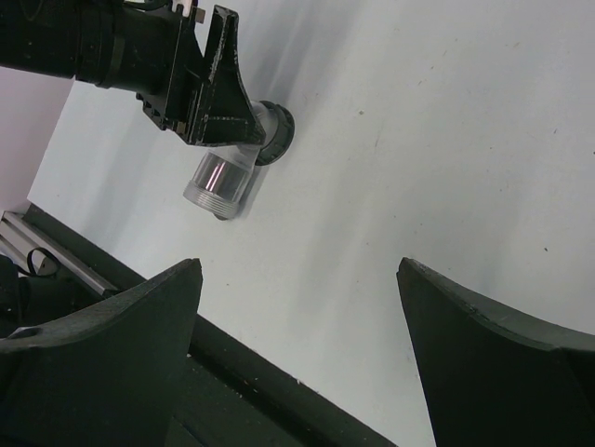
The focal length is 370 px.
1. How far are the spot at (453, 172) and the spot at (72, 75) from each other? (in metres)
The straight-line distance between the spot at (453, 172) and the spot at (72, 75) is 0.279 metres.
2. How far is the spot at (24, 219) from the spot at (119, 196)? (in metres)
The spot at (24, 219) and the spot at (119, 196) are 0.283 metres apart.
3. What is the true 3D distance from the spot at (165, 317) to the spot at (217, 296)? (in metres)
The distance of the spot at (165, 317) from the spot at (217, 296) is about 0.278 metres.
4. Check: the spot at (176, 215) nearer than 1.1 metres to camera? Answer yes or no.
Yes.
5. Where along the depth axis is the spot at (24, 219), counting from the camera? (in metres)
Looking through the camera, the spot at (24, 219) is about 0.648 metres away.
